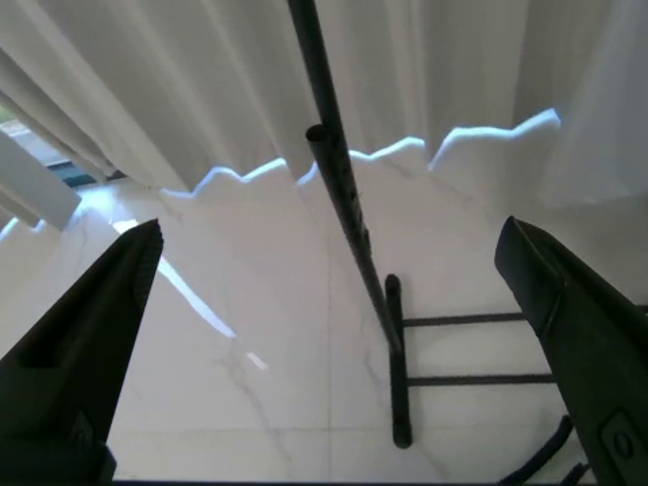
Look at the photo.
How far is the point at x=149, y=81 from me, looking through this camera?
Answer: In this image, the depth of the point at x=149, y=81 is roughly 117.9 cm.
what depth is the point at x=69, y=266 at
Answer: In this image, the depth of the point at x=69, y=266 is roughly 147.4 cm.
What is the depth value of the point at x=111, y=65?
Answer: By my estimate, the point at x=111, y=65 is 110.5 cm from the camera.
